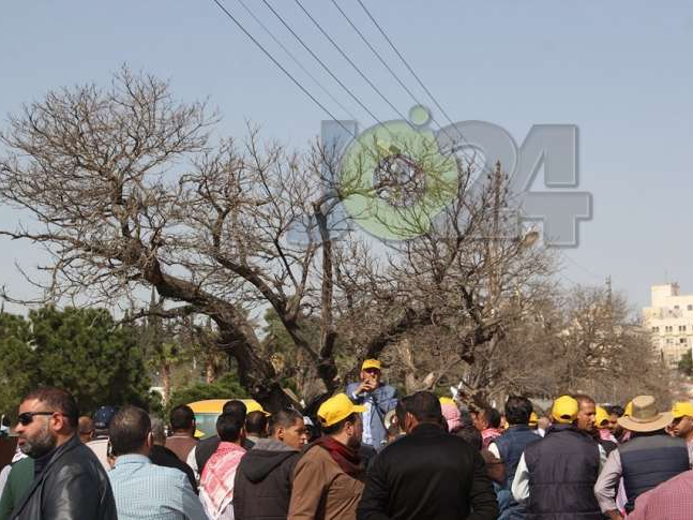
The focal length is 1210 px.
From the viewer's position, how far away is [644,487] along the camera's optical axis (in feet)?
25.4

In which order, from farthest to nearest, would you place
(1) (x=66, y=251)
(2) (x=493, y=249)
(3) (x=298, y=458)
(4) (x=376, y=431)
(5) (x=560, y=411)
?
(2) (x=493, y=249)
(1) (x=66, y=251)
(4) (x=376, y=431)
(5) (x=560, y=411)
(3) (x=298, y=458)

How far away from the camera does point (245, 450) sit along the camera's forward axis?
8.52 metres

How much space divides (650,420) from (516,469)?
49.0 inches

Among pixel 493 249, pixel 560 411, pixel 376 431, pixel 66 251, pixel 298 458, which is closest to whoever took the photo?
pixel 298 458

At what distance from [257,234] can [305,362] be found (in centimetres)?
249

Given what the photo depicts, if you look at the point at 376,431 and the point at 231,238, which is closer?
the point at 376,431

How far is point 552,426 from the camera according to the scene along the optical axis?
850 centimetres

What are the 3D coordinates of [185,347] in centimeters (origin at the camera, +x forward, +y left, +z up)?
(2143, 284, -155)

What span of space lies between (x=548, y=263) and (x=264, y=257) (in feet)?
28.8

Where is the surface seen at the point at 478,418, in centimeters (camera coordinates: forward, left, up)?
(1129, -123, -148)

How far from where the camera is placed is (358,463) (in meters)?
6.62

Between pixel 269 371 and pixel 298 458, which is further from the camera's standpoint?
pixel 269 371

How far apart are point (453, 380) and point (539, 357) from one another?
49.9 feet

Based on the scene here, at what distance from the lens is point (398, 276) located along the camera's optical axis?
68.6 feet

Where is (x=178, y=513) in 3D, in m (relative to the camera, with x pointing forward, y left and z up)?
(5.53, 0.77, -1.15)

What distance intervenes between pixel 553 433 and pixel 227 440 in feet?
7.56

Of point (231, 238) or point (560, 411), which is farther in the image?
point (231, 238)

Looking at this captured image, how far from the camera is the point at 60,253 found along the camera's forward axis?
692 inches

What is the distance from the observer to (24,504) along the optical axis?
4687 mm

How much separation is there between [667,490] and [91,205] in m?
14.3

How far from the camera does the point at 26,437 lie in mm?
5031

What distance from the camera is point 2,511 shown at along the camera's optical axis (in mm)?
5661
